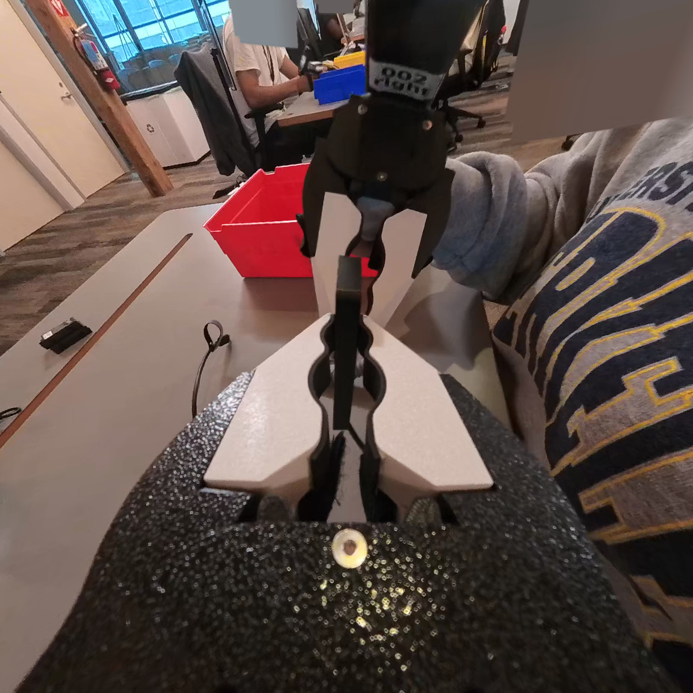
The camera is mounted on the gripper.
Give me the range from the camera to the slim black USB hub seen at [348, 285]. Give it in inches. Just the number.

4.5

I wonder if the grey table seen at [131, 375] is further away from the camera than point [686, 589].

Yes

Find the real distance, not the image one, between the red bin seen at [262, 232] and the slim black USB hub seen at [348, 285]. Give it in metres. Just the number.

0.344

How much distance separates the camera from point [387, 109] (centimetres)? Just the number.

17.4

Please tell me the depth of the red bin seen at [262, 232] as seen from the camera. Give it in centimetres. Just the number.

40.9

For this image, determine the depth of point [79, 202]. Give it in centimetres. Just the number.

358.0

